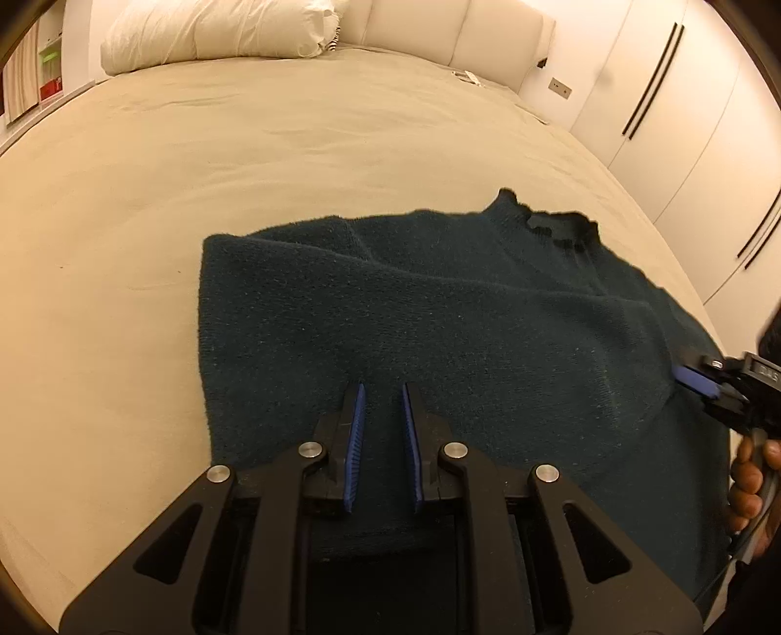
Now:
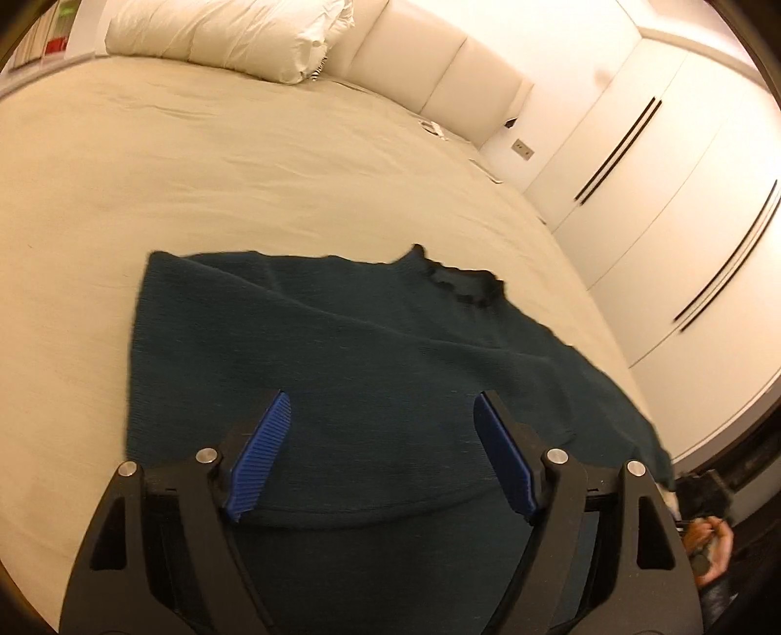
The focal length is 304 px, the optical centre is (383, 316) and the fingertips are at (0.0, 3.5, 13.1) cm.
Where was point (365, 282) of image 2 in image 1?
[462, 235]
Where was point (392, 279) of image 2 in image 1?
[488, 229]
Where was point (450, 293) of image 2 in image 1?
[549, 239]
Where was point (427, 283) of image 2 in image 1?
[524, 230]
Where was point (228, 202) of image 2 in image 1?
[283, 171]
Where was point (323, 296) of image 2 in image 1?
[422, 257]
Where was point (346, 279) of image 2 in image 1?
[441, 235]
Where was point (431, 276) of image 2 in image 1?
[526, 221]
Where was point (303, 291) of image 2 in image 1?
[399, 254]
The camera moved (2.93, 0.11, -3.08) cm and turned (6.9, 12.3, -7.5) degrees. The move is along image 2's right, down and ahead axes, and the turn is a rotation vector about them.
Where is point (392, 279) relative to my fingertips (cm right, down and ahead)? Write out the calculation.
In image 1: (488, 229)
Lens distortion: too large to triangulate
Estimated depth ~ 24.5 cm
Right of the camera = (x - centre x) * depth / focal length = (392 - 383) * 24.5 / 304 = 0.7 cm
Down from the camera = (y - centre y) * depth / focal length = (279 - 316) * 24.5 / 304 = -3.0 cm
Offset = (right, down, depth) - fingertips = (0.7, -3.0, 24.5) - (0.0, 3.5, 13.1) = (0.7, -6.5, 11.4) cm
Between the fingers? no
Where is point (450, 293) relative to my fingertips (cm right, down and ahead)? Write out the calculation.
In image 1: (549, 239)
Lens distortion: too large to triangulate
Estimated depth ~ 27.6 cm
Right of the camera ~ 6.3 cm
Down from the camera ~ -2.1 cm
Offset = (right, down, depth) - fingertips = (6.3, -2.1, 27.6) - (0.0, 3.5, 13.1) = (6.3, -5.6, 14.5) cm
Between the fingers? no
